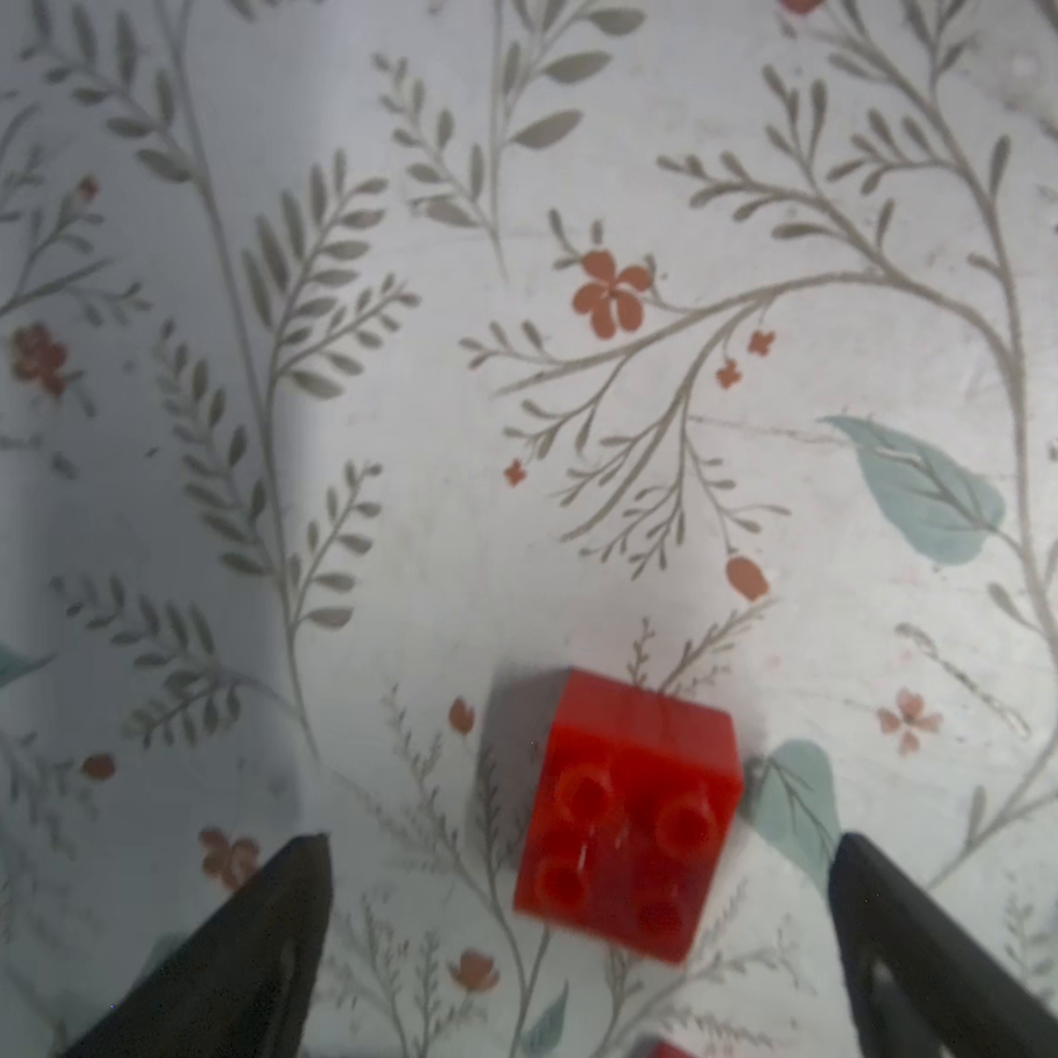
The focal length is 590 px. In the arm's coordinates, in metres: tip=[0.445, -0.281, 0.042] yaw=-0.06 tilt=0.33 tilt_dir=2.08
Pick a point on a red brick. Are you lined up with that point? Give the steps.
Red brick: at (630, 815)
Where the gripper would land: (575, 854)
Offset right in the image ≈ 0.009 m
Offset up in the image ≈ 0.007 m
Image right, in the arm's axes = (cos(yaw), sin(yaw)) = (cos(-0.06), sin(-0.06)) = (0.998, -0.060)
Image up, in the arm's axes = (-sin(yaw), cos(yaw)) = (0.060, 0.998)
Move = offset right · image right + offset up · image up = 0.009 · (0.998, -0.060) + 0.007 · (0.060, 0.998) = (0.009, 0.006) m
Target = tip + move = (0.445, -0.281) + (0.009, 0.006) = (0.454, -0.275) m
Distance to move = √(0.009² + 0.006²) = 0.011 m
Lined up (within 0.02 m)? 0.011 < 0.02, so yes
